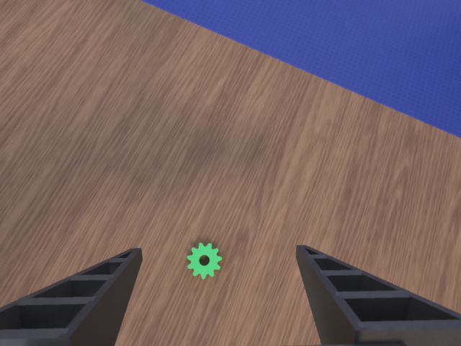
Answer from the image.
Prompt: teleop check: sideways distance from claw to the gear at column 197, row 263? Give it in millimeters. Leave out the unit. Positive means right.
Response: -20

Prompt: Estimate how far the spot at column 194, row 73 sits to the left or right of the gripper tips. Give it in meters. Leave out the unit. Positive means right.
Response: -0.027

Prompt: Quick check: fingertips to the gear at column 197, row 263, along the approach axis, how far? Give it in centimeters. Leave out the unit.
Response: 8.0

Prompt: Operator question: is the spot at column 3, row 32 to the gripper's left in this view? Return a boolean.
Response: true

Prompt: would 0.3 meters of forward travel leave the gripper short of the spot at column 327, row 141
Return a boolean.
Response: false

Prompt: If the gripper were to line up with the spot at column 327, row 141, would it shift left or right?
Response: right

